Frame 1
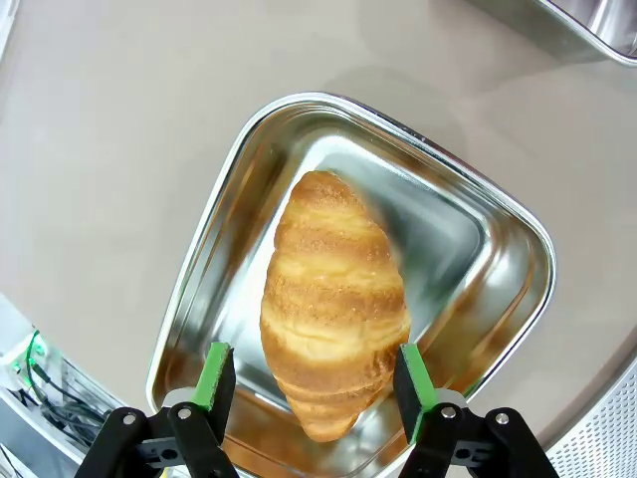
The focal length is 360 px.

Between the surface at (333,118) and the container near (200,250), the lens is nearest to the container near (200,250).
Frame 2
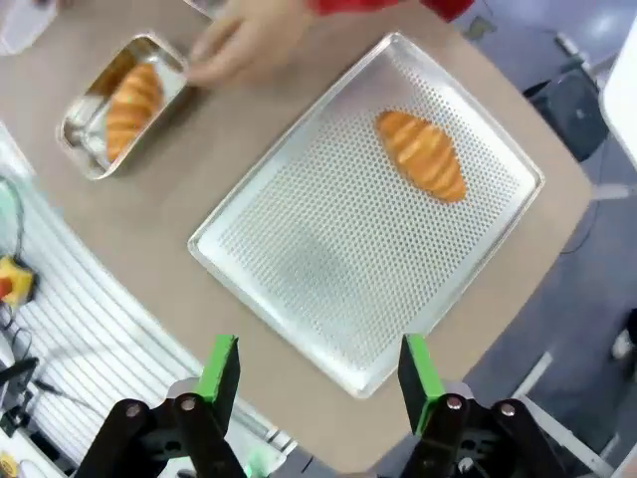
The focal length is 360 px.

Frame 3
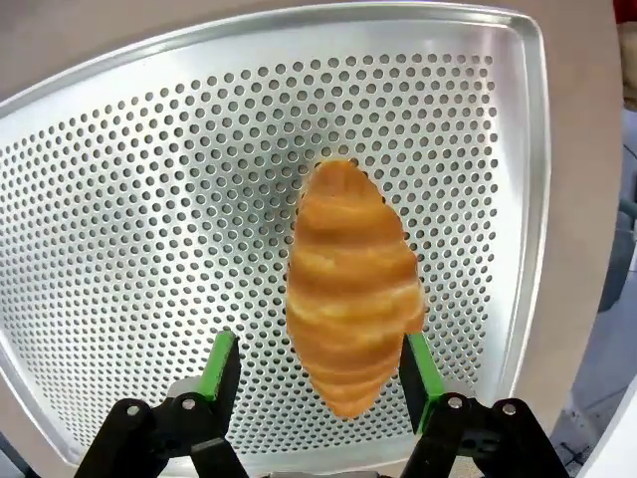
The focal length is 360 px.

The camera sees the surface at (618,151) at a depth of 177 millimeters.
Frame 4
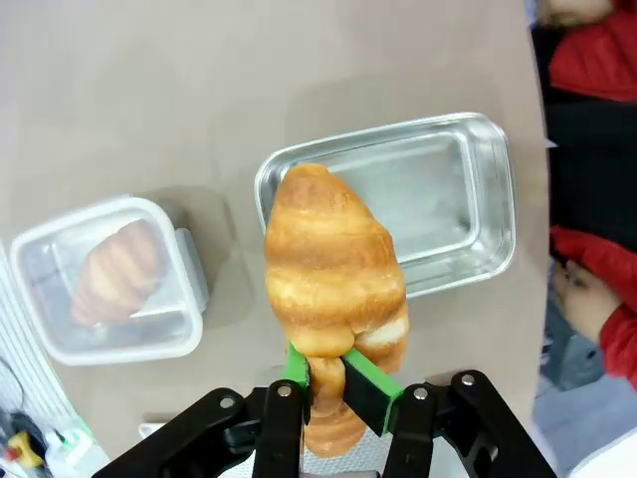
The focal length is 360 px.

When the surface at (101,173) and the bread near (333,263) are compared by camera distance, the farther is the surface at (101,173).
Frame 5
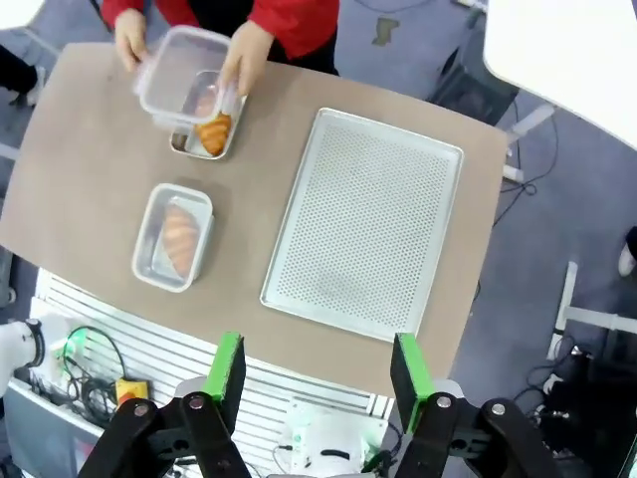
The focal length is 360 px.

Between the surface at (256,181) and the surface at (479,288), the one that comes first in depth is the surface at (256,181).
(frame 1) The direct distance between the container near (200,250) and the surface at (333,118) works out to 82 millimeters.
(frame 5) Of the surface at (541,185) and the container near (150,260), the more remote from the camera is the surface at (541,185).
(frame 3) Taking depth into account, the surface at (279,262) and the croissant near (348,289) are 52 millimeters apart.
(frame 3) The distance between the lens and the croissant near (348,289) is 149 millimeters.
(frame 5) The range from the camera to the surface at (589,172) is 1546 millimeters.
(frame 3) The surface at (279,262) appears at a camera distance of 188 millimeters.
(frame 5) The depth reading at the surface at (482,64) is 1172 millimeters.
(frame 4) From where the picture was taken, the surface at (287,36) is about 260 millimeters away.
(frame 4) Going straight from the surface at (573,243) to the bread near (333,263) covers 387 millimeters.
